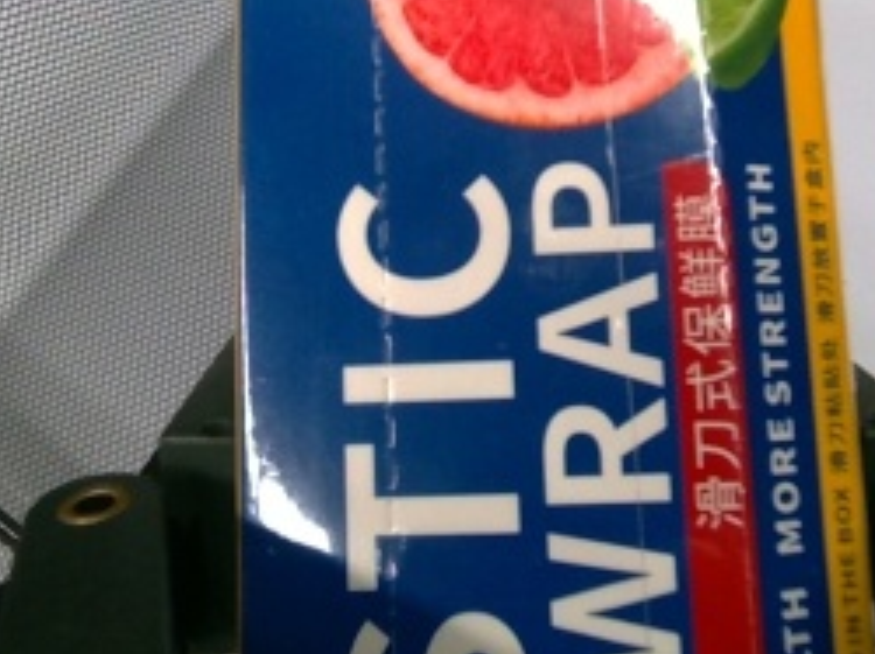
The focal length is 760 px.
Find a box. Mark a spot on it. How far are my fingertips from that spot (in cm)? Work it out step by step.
Where the fingertips would meet: pixel (510, 348), depth ~ 11.2 cm
Box: pixel (516, 306), depth ~ 6.9 cm
Forward = object depth - fingertip depth = 6.9 - 11.2 = -4.3 cm
Right of the fingertips ~ -0.3 cm
Down from the fingertips ~ -0.6 cm
Total distance = sqrt(forward**2 + right**2 + down**2) = sqrt((-4.3)**2 + (-0.3)**2 + (-0.6)**2) = 4.4 cm
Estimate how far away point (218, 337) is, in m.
0.297
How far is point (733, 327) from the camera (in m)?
0.068
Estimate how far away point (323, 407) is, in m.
0.069
